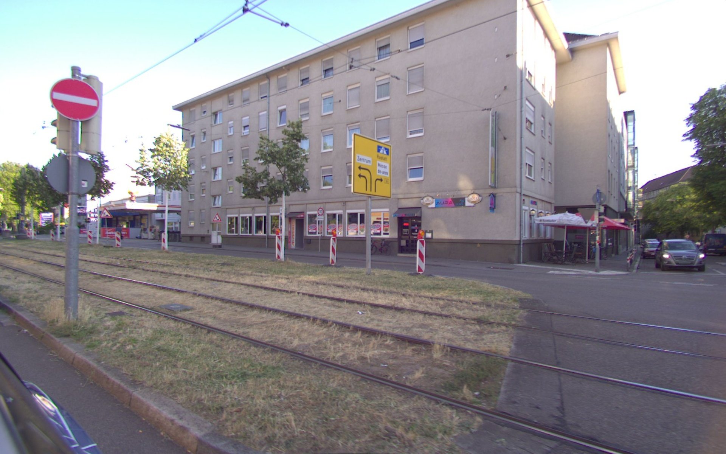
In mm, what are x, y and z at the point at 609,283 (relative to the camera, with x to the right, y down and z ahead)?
(8554, 1910, 12795)

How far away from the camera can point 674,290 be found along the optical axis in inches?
443

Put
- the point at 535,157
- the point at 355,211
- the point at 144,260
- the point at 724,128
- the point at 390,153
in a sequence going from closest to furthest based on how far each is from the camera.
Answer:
the point at 390,153
the point at 144,260
the point at 535,157
the point at 355,211
the point at 724,128

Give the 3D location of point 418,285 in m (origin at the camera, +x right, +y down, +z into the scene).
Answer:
(1.62, 1.53, 9.98)

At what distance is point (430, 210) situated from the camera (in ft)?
74.7

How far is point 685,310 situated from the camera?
751 centimetres

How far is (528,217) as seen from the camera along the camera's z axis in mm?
22072

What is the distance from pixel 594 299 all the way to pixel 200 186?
123 ft

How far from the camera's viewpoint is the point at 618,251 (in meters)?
36.9

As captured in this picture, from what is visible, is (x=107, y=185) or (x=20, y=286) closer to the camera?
(x=20, y=286)

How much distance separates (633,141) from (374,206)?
4690 cm

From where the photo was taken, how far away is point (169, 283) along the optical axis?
10.9 meters

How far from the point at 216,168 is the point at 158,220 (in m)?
50.9

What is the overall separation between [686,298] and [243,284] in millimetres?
11565

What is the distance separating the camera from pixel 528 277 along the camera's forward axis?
14853 mm

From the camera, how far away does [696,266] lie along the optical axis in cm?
1897

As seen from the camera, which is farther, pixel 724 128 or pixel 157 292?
pixel 724 128

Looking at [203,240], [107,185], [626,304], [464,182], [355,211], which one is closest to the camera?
[626,304]

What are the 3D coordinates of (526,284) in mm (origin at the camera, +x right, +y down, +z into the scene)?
(5398, 1824, 12037)

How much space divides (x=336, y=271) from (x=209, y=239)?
27772 millimetres

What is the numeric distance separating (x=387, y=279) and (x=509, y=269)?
30.8 ft

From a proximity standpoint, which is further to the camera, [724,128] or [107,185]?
[724,128]

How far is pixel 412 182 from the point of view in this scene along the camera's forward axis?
23565 mm
